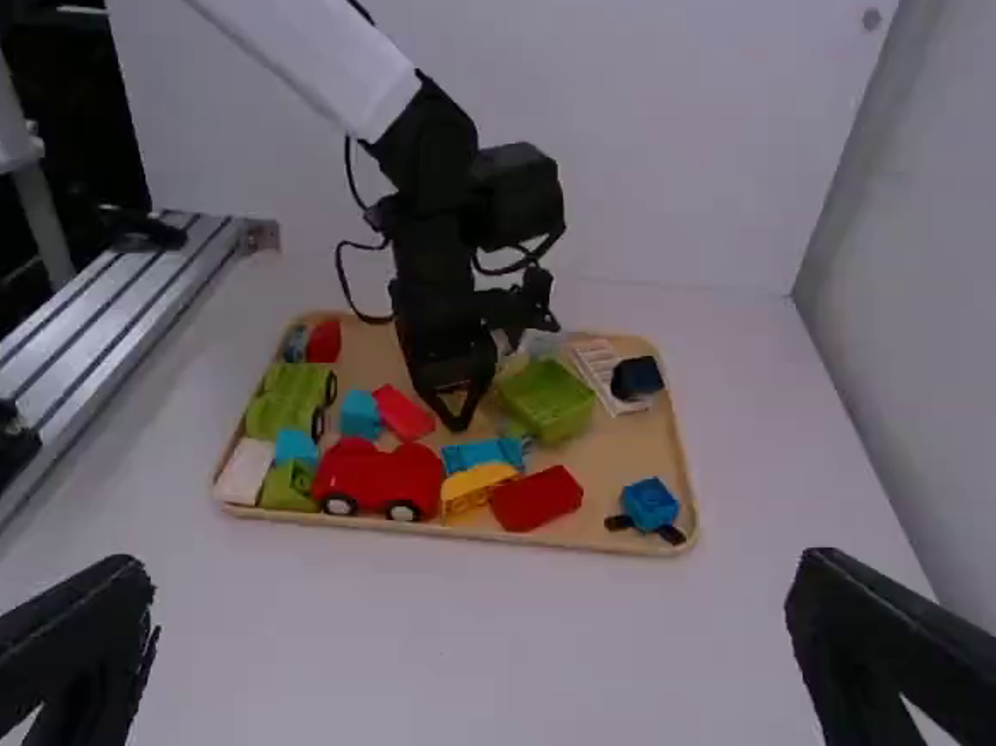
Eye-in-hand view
### Camera's-eye view: which sideways move, right or left, would carry the gripper clear of the red wheeled car? Format: JSON
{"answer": "right"}

### If the robot finishes with the red wheeled car and moves on to the red block @ (529, 502), is its sideways motion in the image to the left or right? Format: JSON
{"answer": "right"}

